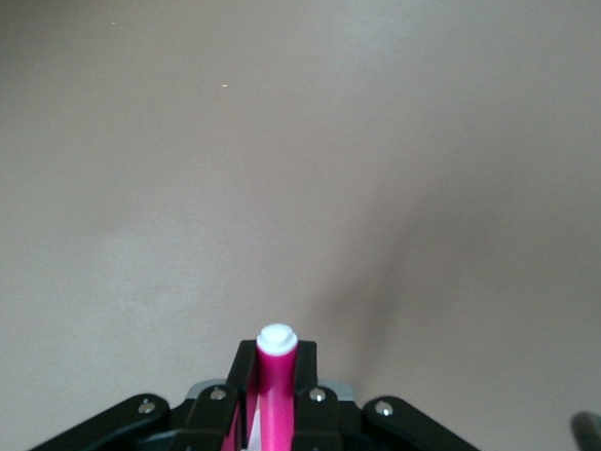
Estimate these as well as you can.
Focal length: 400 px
(1) Find the depth of the spot at column 502, row 323. (Unit: cm)
Solution: Approximately 39.5cm.
(2) How far does the spot at column 460, row 270 lie from the point of view of this shot, in cm?
Solution: Its depth is about 39.9cm.
(3) how far is it the spot at column 103, row 338 to the spot at column 575, row 229
(Unit: cm)
Solution: Estimated: 48.6cm.
(4) What's the range from the camera to the spot at column 103, row 338, in cm?
Solution: The camera is 37.7cm from the spot at column 103, row 338.
(5) Tell me if the spot at column 282, row 122 is nearer to the camera than 30cm.
Solution: No.
(6) please estimate depth for the spot at column 521, row 254
(Unit: cm)
Solution: Close to 40.3cm.
